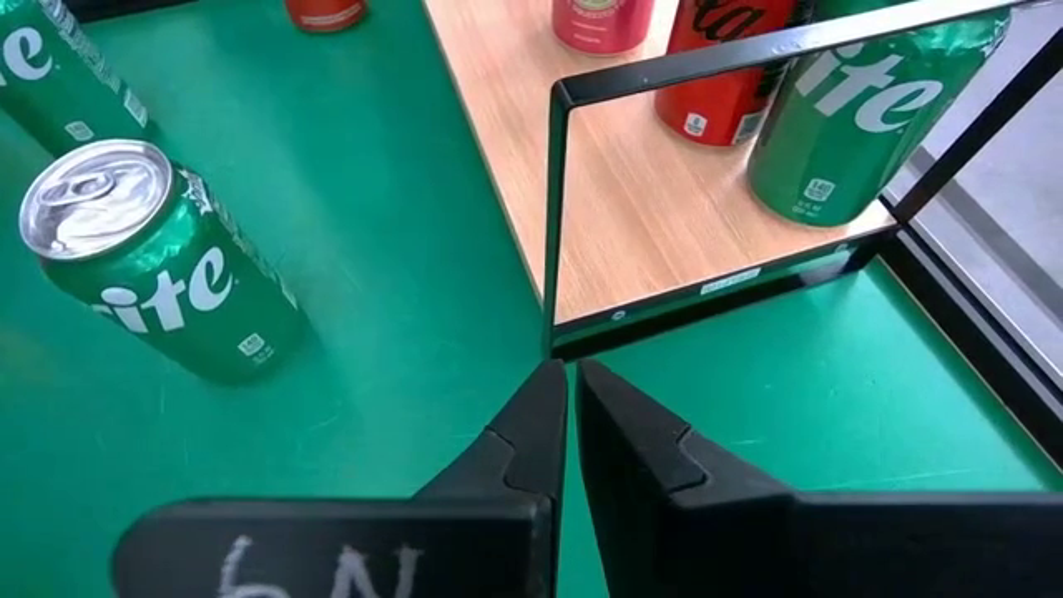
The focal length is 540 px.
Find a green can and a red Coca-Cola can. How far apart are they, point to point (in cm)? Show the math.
Green can: pixel (135, 238), depth ≈ 19.1 cm
Red Coca-Cola can: pixel (600, 25), depth ≈ 32.6 cm
Offset across the image ≈ 23.2 cm
Depth offset = 32.6 − 19.1 = 13.5 cm
Total distance = √(offset across the image² + depth offset²) = √(23.2² + 13.5²) = 26.8 cm
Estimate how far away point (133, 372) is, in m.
0.293
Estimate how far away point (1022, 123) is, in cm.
154.1
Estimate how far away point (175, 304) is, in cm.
21.6
